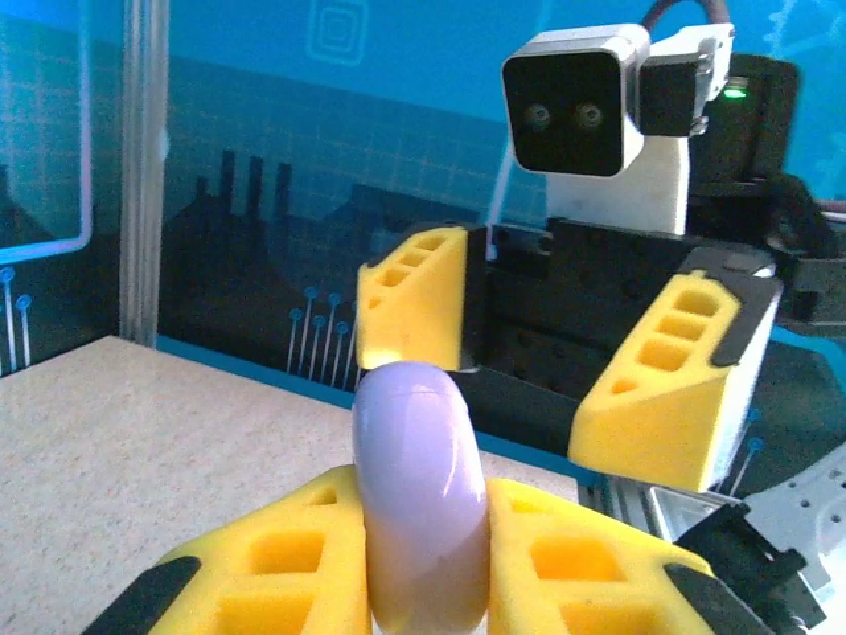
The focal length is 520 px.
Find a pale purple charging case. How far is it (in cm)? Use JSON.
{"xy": [410, 476], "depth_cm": 7.4}
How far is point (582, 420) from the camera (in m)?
0.12
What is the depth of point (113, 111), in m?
0.68
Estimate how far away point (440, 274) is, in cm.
18.3
